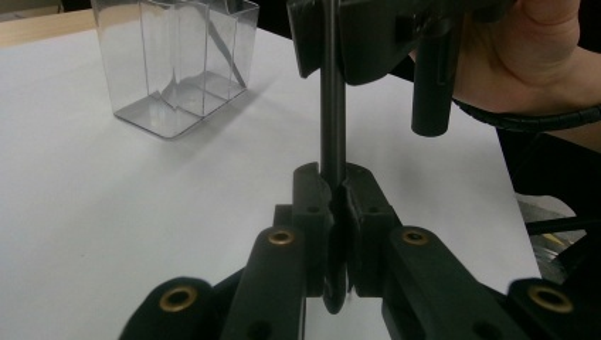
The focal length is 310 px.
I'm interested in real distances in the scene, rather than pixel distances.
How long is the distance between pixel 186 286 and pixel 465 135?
392 mm

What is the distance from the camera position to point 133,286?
0.153 m

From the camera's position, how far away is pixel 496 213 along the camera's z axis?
0.273 meters

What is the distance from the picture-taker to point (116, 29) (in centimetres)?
19.8

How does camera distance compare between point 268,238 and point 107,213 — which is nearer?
point 268,238

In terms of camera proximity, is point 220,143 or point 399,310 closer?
point 399,310

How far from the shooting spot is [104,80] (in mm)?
283

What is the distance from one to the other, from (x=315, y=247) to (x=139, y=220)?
0.478ft

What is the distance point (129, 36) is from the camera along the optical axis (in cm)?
19.8

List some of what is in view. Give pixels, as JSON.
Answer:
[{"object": "thin dark rod", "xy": [333, 121]}, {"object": "clear plastic container", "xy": [177, 64]}]

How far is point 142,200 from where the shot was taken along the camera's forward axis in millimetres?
194

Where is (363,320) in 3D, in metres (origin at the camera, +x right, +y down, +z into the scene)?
(0.034, 0.083, 0.168)

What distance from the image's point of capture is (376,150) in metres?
0.301

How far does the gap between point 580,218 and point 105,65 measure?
5.050ft

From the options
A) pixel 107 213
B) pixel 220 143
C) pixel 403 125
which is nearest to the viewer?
pixel 107 213

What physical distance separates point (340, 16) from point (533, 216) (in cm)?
174.5

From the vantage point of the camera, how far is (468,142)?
1.190 ft

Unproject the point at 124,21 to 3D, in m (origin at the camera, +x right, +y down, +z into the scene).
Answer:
(-0.112, -0.094, 0.193)
